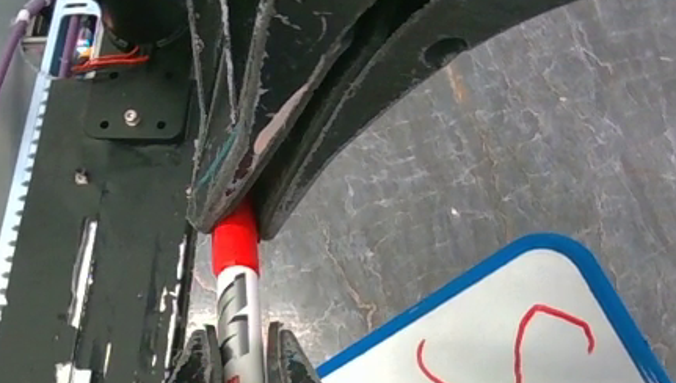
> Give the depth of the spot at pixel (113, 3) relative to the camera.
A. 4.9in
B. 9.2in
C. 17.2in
C. 17.2in
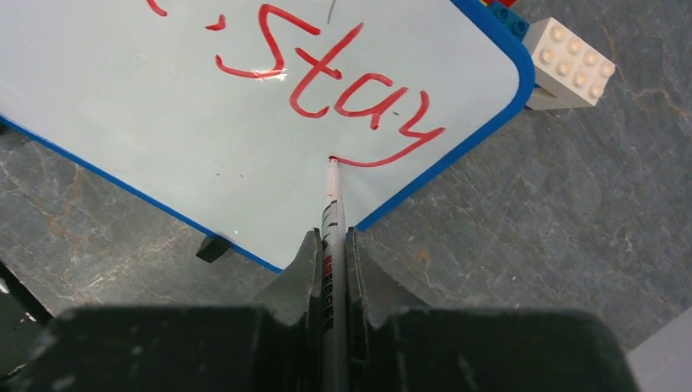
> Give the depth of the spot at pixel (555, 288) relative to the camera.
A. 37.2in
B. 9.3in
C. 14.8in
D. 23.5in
C. 14.8in
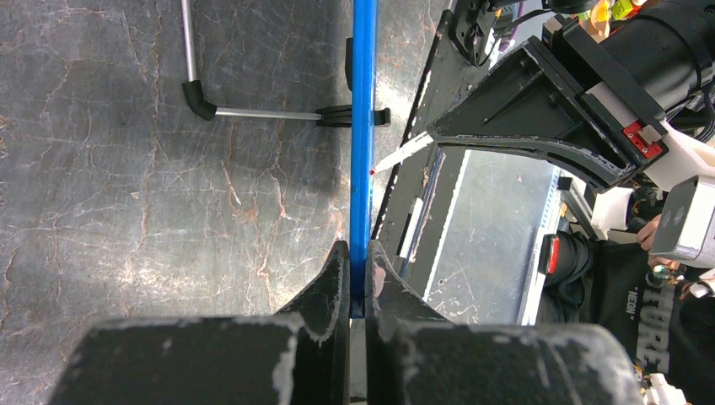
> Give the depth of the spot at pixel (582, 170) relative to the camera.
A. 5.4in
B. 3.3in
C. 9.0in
C. 9.0in
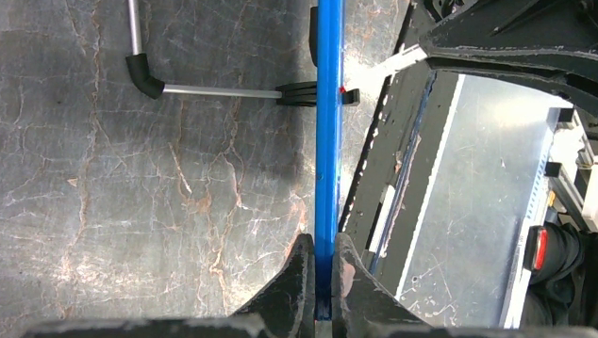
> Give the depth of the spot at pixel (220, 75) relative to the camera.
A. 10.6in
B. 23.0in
A. 10.6in
